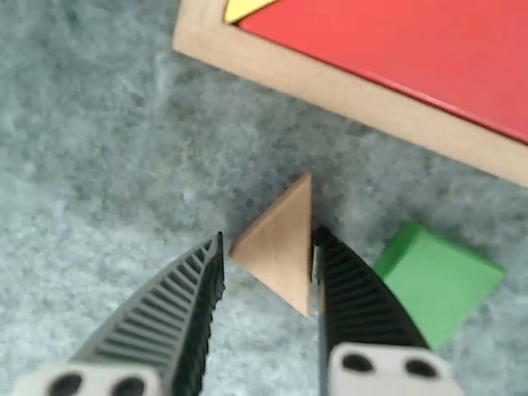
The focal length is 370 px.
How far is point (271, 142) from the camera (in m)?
0.12
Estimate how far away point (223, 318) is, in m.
0.14
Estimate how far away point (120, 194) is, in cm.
12.5
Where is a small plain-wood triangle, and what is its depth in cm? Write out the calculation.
Pixel: (277, 247)
Edge pixels: (234, 244), (311, 244)
Apparent size = 311 - 234 = 77 px
True size ≈ 2.6 cm
Depth = focal length · true size / apparent size = 370 · 2.6 / 77 = 12.5 cm
